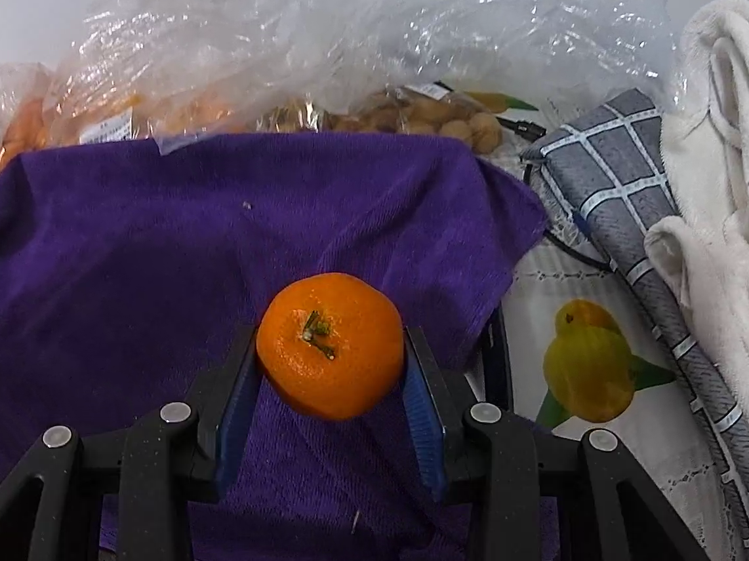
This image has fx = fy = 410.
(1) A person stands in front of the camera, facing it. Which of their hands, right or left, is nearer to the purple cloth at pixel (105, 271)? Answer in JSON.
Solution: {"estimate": "right"}
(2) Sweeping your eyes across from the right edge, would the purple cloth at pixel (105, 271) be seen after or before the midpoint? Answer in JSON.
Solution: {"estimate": "after"}
